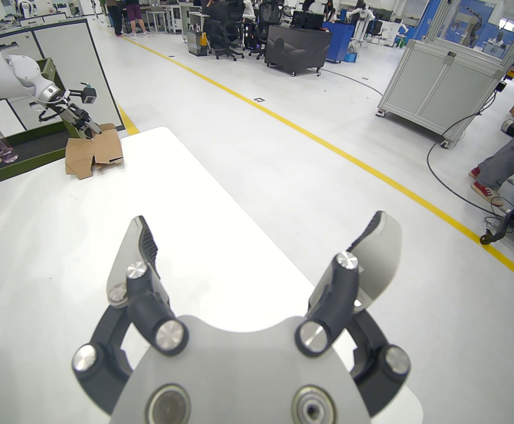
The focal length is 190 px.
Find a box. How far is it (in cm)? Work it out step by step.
Location: (102, 150)
Edges: (65, 163), (120, 140)
Size in pixels = √((120 - 65)² + (163 - 140)²) = 60 px
Actual size ≈ 16.0 cm
Distance from the camera = focal length × actual size / size in pixels = 190 × 16.0 / 60 = 50.7 cm
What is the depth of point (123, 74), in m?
2.283
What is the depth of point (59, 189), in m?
0.487
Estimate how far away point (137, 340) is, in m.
0.305
